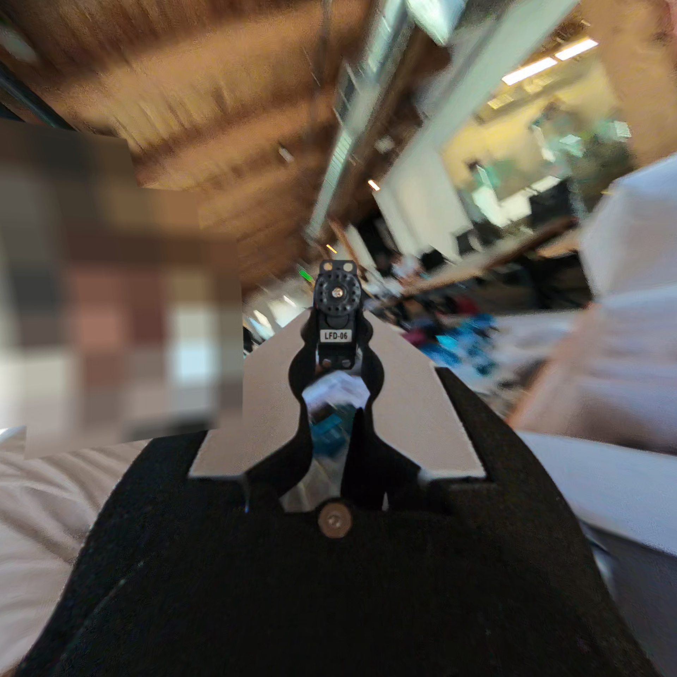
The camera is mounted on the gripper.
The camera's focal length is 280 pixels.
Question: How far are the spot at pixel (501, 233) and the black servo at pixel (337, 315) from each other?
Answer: 586 cm.

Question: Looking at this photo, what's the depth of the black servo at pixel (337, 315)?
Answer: 13 cm.

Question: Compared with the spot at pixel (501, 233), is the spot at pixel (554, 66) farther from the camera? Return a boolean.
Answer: False

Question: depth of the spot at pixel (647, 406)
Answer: 25 cm.

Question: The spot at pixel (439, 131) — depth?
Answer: 489 cm.

